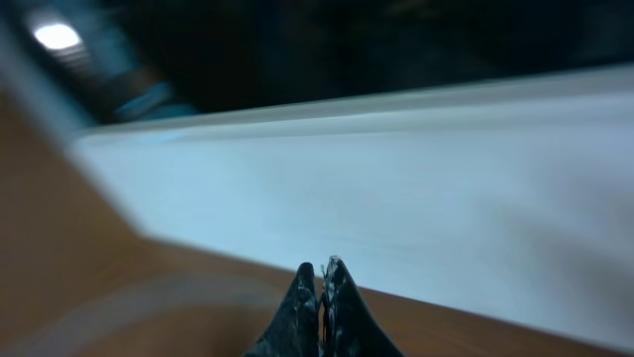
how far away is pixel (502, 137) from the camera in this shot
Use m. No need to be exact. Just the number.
0.32
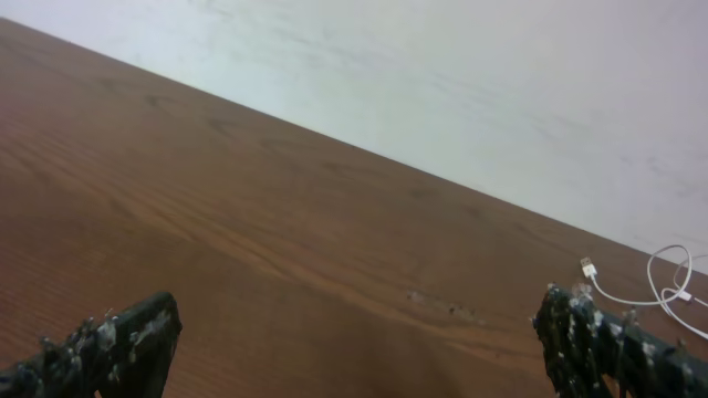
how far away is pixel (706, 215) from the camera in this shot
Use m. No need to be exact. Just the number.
0.54
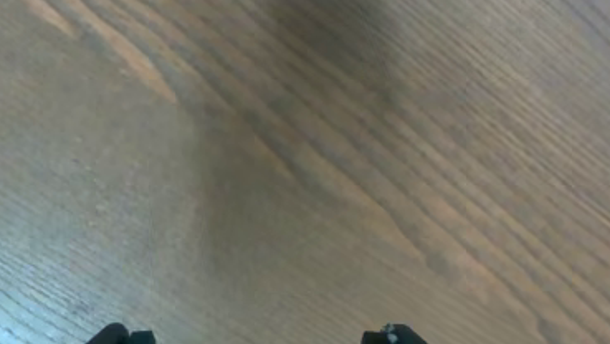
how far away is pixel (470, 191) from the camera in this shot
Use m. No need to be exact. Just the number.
0.32
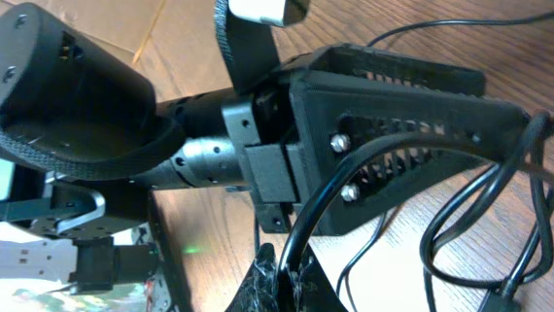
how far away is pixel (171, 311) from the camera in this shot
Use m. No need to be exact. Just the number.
0.47
